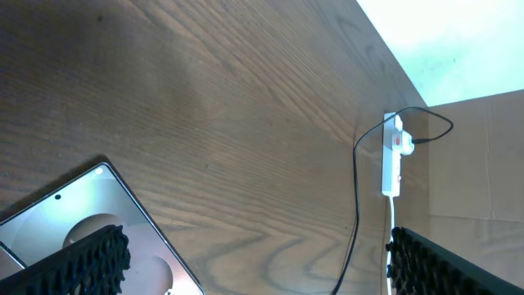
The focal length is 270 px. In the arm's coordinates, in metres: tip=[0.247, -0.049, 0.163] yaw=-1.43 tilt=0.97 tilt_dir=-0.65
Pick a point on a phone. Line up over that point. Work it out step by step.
Phone: at (74, 204)
Where the gripper would land: (110, 212)
Offset right in the picture ~ -0.024 m
Offset up in the picture ~ 0.006 m
Picture right, in the arm's axes = (cos(yaw), sin(yaw)) = (cos(-1.43), sin(-1.43)) = (0.140, -0.990)
Picture up, in the arm's axes = (-sin(yaw), cos(yaw)) = (0.990, 0.140)
Move = offset right * picture right + offset up * picture up = -0.024 * (0.140, -0.990) + 0.006 * (0.990, 0.140) = (0.003, 0.025) m
New position = tip + move = (0.247, -0.049) + (0.003, 0.025) = (0.250, -0.024) m
Distance to move = sqrt(0.003**2 + 0.025**2) = 0.025 m
Already lined up (within 0.02 m)? 0.025 >= 0.02, so no
